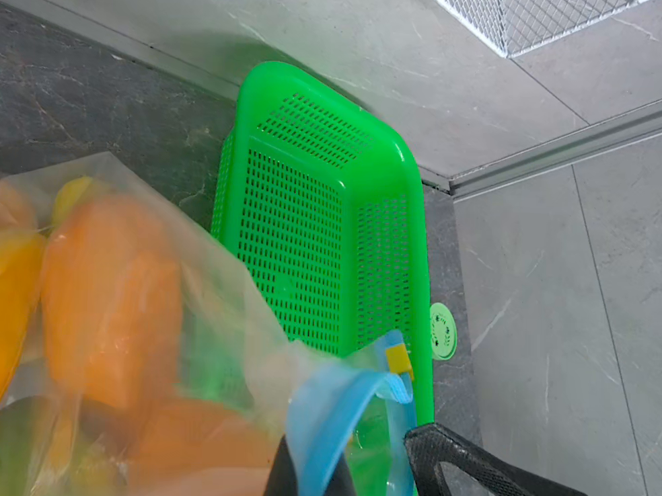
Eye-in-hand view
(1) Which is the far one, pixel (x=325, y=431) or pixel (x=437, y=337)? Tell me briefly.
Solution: It would be pixel (x=437, y=337).
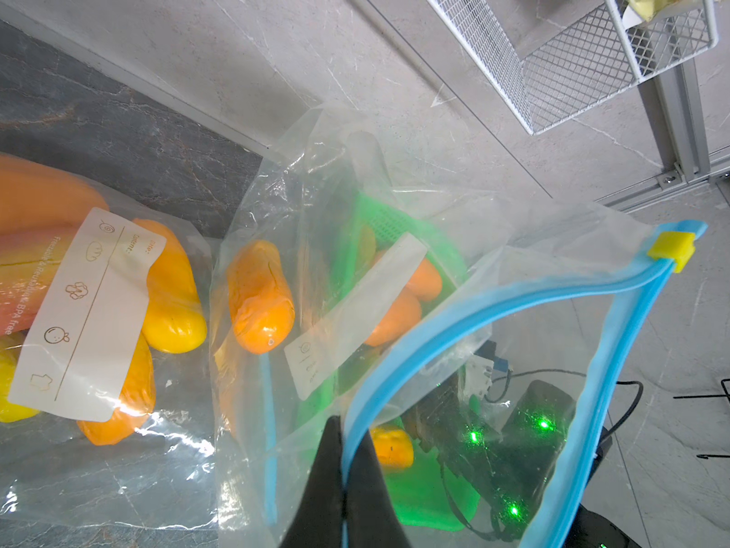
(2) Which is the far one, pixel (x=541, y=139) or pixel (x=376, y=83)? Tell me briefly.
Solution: It would be pixel (x=541, y=139).
